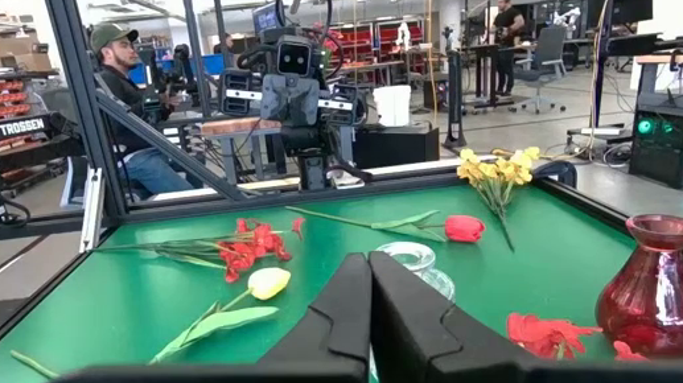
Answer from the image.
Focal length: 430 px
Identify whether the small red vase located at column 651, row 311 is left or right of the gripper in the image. right
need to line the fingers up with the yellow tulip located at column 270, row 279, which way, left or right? left
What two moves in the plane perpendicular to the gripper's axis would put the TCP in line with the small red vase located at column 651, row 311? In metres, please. right by 0.237 m; down by 0.128 m
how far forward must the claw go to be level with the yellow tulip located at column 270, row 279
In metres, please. 0.320 m
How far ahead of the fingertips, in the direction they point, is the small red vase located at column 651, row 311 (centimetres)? 16.7 cm
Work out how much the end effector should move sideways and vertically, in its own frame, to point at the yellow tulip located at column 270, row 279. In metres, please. left by 0.062 m; down by 0.192 m
